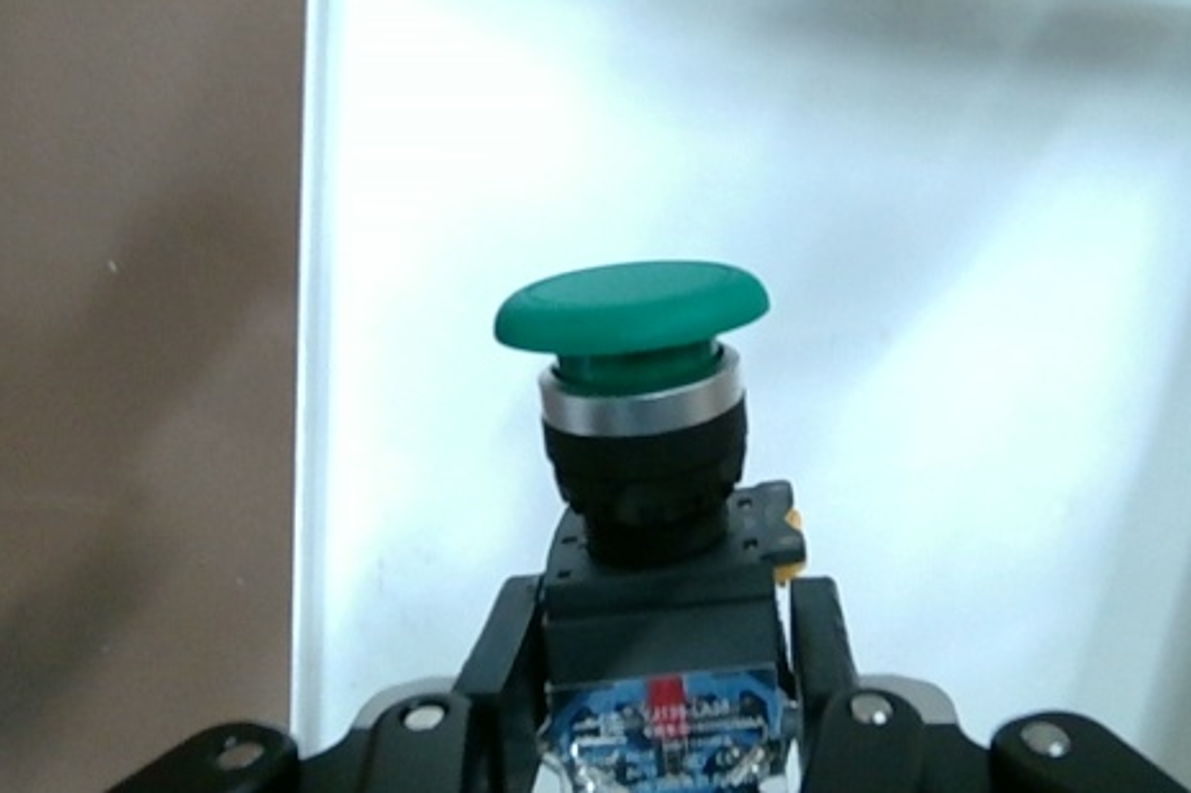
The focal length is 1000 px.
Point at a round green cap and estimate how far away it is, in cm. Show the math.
Location: (630, 327)
Edge pixels: (502, 342), (760, 313)
Size in the image = √((760 − 502)² + (342 − 313)²) = 260 px
Actual size ≈ 3.8 cm
Depth = focal length × actual size ÷ size in the image = 1000 × 3.8 ÷ 260 = 14.6 cm
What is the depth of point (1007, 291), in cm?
24.6
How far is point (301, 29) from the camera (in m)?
0.283
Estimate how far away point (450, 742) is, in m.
0.111
